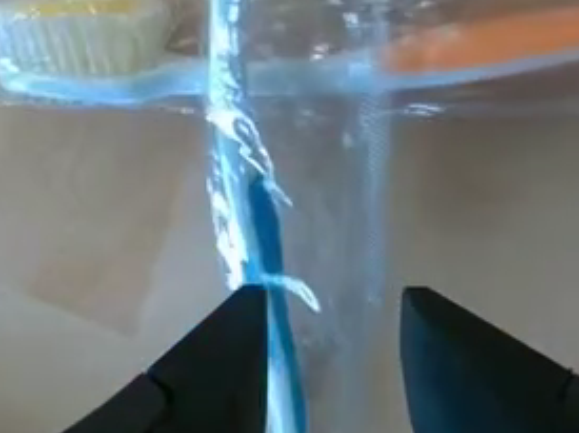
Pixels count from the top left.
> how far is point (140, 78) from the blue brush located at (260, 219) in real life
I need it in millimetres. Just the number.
35
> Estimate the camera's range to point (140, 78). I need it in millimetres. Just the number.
126
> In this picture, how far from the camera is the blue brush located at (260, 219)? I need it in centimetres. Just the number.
13.0
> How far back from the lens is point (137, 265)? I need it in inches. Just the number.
6.0
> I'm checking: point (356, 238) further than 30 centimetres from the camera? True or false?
False
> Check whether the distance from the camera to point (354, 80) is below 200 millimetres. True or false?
True
